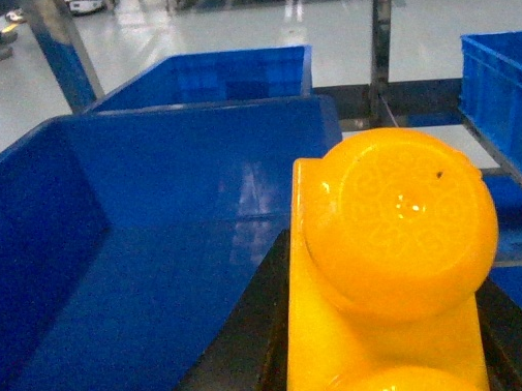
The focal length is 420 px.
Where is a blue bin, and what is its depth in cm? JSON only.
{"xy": [269, 72], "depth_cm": 95.8}
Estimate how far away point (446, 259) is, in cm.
5.8
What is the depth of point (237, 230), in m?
0.55
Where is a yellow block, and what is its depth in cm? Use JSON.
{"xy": [396, 230], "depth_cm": 6.1}
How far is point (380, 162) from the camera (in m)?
0.07
